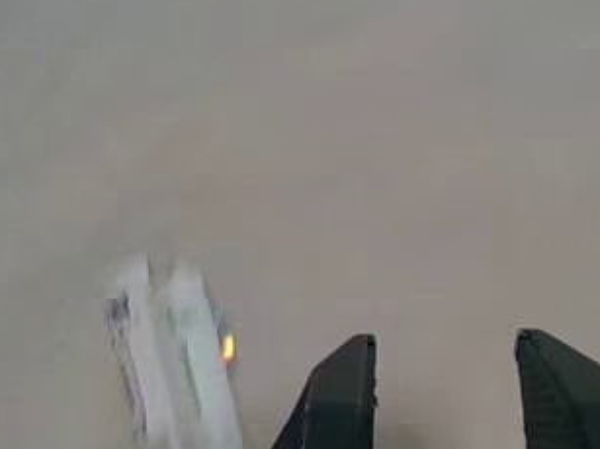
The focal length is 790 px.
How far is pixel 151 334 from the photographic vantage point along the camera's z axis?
30.4cm

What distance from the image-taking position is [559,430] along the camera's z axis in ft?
0.269

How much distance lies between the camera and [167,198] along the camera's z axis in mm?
352

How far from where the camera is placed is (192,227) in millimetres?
340

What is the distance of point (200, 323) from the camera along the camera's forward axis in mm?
305
